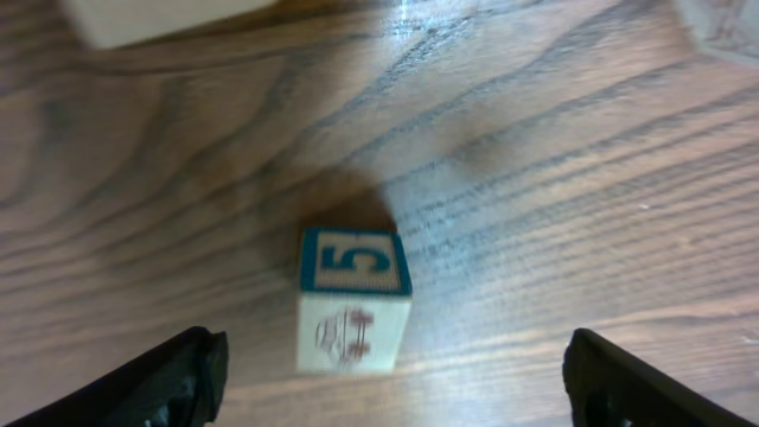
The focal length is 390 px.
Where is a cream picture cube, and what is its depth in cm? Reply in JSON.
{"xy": [354, 304], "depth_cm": 9.7}
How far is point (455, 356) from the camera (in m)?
0.162
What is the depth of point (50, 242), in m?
0.114
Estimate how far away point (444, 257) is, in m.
0.131
